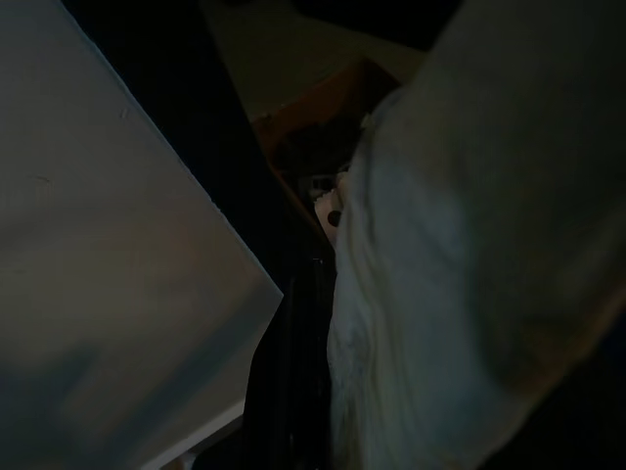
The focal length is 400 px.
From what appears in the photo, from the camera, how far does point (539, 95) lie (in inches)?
3.27

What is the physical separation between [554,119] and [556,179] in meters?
0.01

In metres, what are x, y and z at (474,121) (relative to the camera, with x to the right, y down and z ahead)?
(0.034, -0.023, 0.085)

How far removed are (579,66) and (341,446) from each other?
0.09 metres

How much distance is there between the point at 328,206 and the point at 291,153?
196mm

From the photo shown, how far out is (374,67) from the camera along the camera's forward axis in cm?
83.0

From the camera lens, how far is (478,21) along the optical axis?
0.09 meters

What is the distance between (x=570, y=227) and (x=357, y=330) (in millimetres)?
50

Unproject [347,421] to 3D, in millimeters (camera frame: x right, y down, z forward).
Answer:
(6, 35, 72)

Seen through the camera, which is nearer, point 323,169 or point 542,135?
point 542,135

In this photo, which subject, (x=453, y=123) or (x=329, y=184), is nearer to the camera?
(x=453, y=123)

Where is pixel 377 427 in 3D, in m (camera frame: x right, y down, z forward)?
(0.011, 0.035, 0.070)

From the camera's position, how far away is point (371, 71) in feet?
2.76

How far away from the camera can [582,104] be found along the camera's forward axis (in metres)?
0.08

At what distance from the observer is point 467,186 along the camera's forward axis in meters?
0.08

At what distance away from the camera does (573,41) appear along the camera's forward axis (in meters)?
0.08

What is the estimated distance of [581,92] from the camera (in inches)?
3.19

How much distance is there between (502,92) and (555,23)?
0.69 inches

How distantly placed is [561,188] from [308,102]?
0.81m

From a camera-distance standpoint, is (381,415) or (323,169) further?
(323,169)

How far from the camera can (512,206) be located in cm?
8.2
